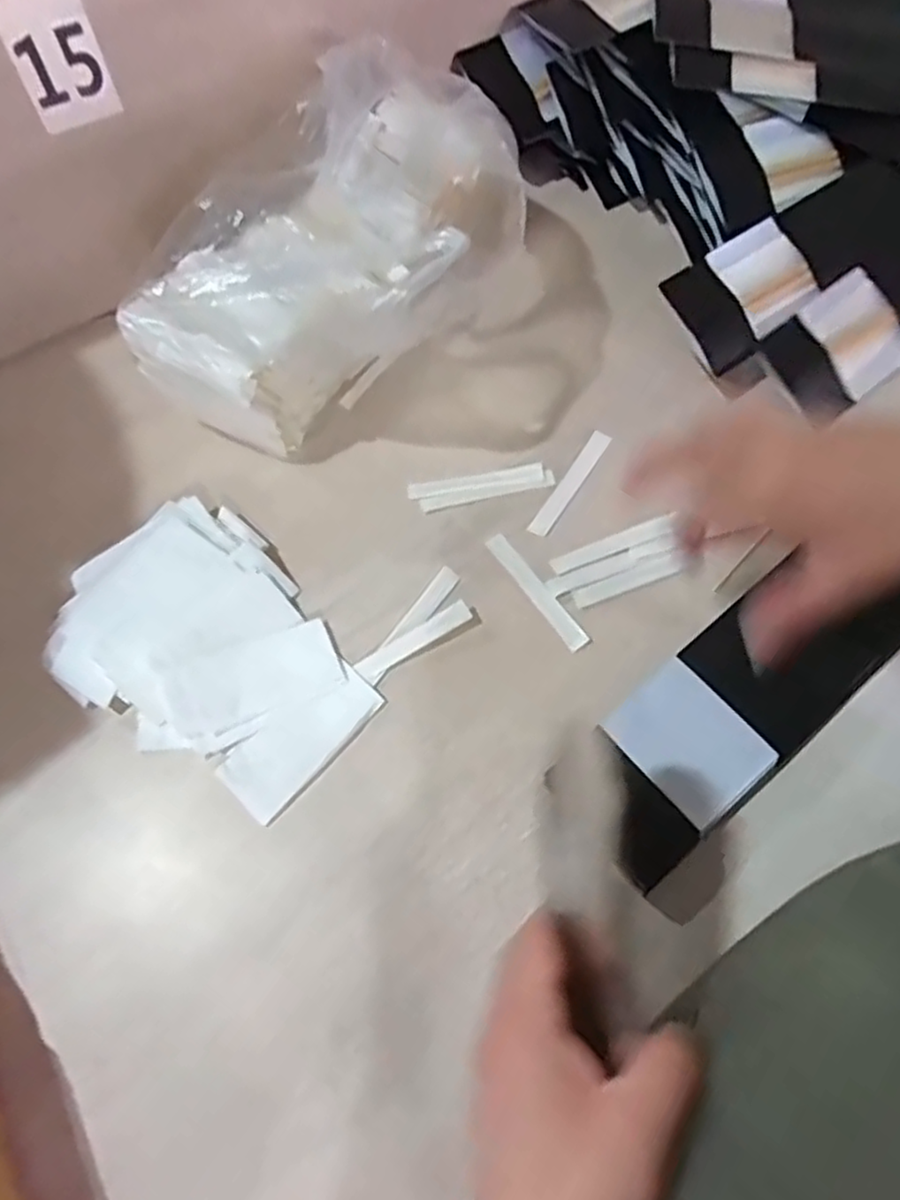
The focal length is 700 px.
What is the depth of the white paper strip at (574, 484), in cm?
47.0
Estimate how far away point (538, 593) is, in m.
0.442
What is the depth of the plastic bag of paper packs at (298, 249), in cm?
46.8
